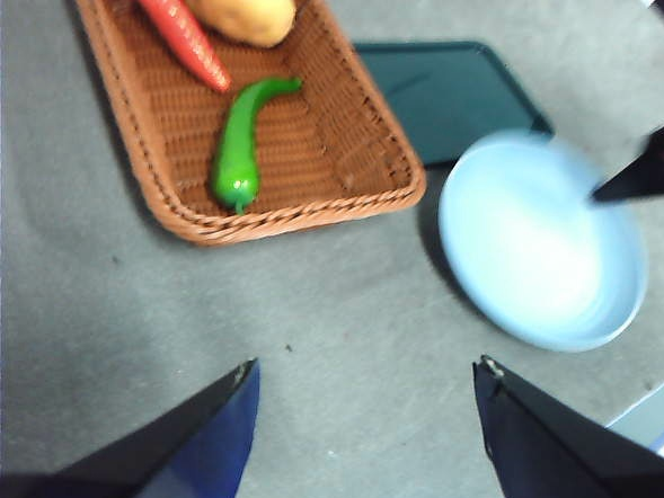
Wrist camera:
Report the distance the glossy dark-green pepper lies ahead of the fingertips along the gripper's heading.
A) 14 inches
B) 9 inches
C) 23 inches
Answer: B)
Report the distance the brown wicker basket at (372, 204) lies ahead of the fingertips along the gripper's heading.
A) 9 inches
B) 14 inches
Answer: A)
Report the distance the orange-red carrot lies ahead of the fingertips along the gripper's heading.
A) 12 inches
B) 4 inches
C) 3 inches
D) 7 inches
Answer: A)
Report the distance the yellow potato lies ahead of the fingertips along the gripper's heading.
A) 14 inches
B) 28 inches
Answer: A)
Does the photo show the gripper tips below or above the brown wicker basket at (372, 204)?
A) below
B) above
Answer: A)
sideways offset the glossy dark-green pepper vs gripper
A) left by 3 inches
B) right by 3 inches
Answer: A)
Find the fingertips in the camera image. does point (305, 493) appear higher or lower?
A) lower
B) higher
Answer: A)
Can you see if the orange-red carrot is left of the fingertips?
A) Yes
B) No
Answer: A)
